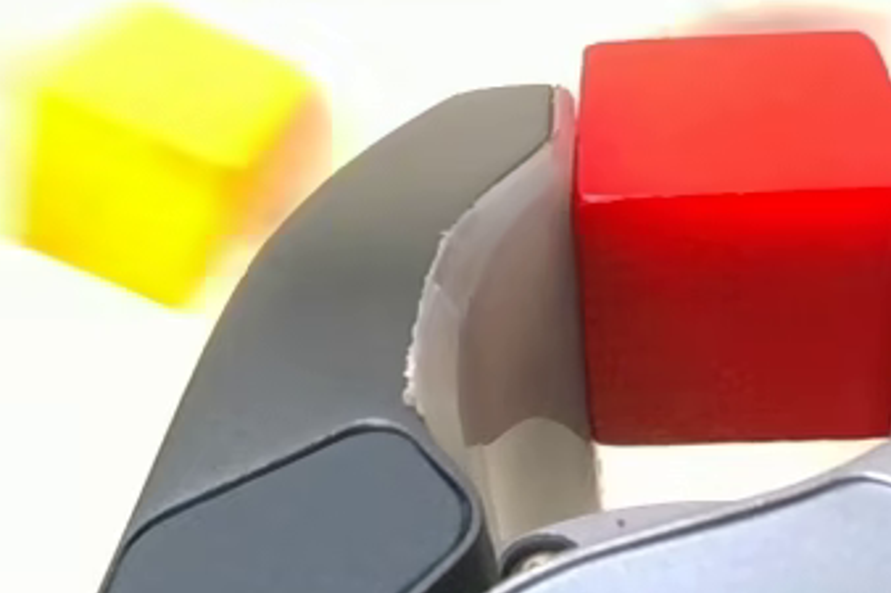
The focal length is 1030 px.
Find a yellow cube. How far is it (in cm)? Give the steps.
Position in the image: (159, 125)
Endpoints: (97, 275), (204, 25)
Size in pixels = sqrt((204 - 97)**2 + (275 - 25)**2) = 272 px
Physical size ~ 5.5 cm
Depth = focal length * physical size / size in pixels = 1030 * 5.5 / 272 = 20.8 cm
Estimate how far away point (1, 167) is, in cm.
24.9
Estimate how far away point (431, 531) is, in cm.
6.7
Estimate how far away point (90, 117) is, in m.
0.19
